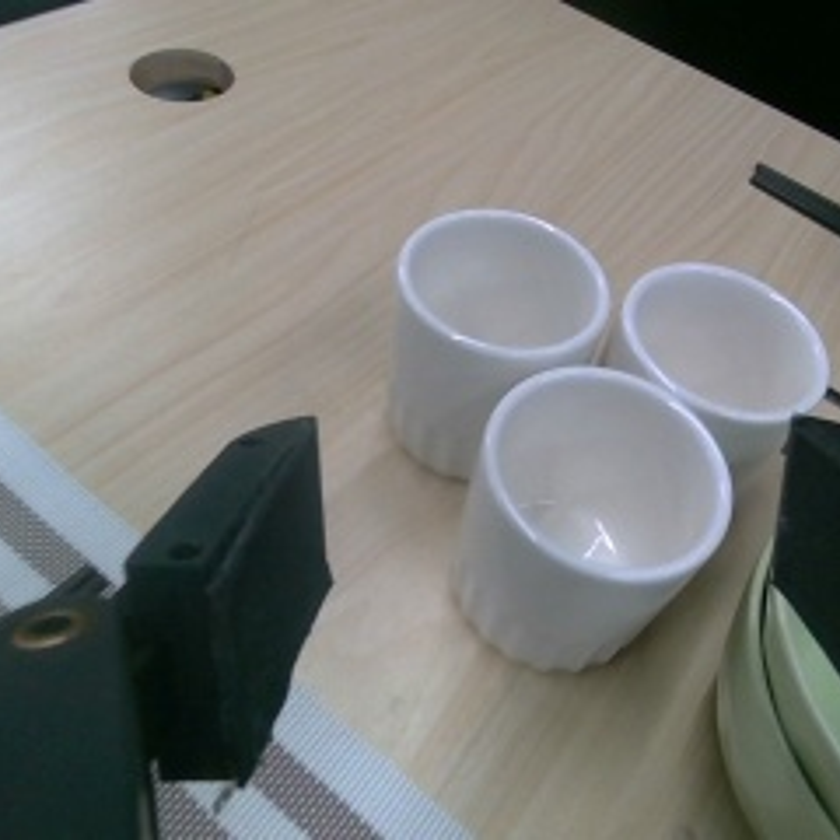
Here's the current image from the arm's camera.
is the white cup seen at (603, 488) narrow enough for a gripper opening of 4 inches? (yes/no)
yes
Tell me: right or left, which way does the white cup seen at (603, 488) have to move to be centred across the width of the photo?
left
